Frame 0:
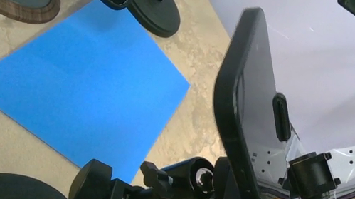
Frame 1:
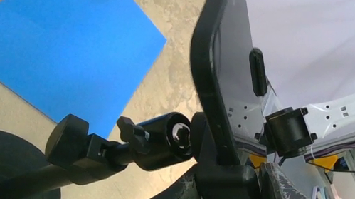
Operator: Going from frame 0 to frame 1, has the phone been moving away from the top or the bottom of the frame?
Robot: the bottom
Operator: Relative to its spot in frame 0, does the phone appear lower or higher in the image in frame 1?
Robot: higher
